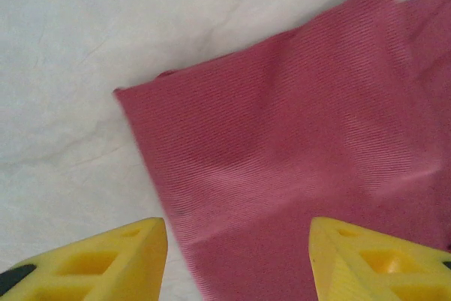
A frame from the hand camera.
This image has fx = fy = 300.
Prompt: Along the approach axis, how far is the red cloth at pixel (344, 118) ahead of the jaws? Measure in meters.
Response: 0.085 meters.

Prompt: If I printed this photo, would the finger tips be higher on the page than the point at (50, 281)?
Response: Yes.

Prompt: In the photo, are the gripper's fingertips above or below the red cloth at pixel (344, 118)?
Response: In the photo, the gripper's fingertips are below the red cloth at pixel (344, 118).

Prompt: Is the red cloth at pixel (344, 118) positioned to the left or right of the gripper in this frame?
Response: That's right.

